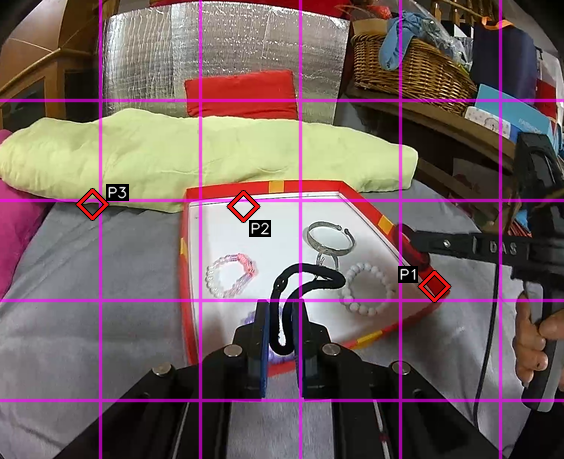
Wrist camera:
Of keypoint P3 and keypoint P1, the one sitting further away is keypoint P3.
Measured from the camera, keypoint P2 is 0.333 metres away.
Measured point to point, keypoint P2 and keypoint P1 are 0.280 metres apart.
